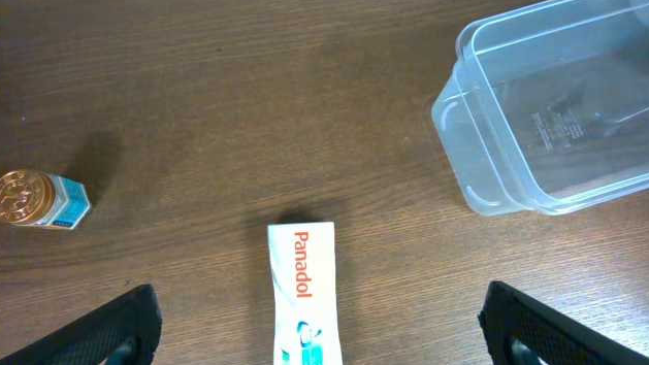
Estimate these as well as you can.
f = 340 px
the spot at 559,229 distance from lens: 28.4 centimeters
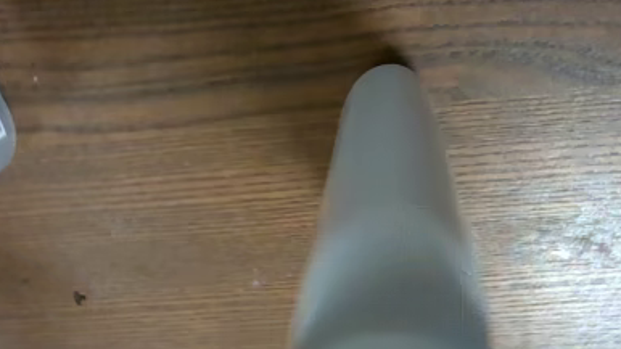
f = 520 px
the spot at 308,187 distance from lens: 17.3 centimeters
